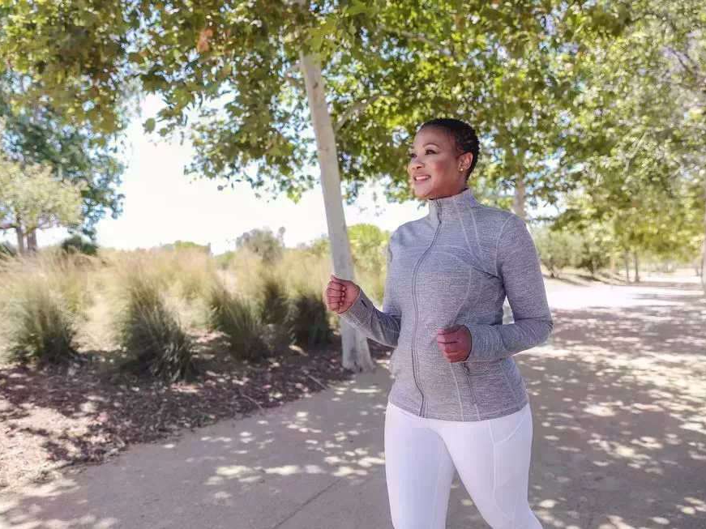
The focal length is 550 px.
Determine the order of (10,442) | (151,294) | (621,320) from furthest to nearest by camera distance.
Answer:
(621,320) → (151,294) → (10,442)

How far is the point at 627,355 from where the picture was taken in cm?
963

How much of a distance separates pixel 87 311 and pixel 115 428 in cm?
357

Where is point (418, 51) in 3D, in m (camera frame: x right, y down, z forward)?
(1.27, -4.12, 10.65)

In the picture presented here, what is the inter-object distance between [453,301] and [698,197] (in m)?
23.2

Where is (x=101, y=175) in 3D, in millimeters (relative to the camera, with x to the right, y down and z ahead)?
(-12115, -4303, 27015)

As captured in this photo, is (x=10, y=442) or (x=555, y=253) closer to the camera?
(x=10, y=442)

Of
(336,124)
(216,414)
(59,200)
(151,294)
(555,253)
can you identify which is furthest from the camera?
(555,253)

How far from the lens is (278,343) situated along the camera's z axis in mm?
8903

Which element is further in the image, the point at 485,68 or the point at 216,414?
the point at 485,68

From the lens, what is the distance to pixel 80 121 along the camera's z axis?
651cm

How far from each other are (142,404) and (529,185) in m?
10.7

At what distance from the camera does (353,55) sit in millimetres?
5991

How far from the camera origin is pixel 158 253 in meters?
11.0

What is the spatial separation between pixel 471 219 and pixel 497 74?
28.4ft

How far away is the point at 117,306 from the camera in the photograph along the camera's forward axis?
7.87m

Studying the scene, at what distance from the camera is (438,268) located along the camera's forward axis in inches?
77.1

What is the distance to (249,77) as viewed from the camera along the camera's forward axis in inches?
281

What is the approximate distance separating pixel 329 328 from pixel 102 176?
2149cm

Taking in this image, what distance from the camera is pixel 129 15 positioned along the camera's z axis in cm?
630

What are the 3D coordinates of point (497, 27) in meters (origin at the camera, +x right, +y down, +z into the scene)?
(1.83, -3.02, 6.97)

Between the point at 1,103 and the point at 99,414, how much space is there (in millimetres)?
17552
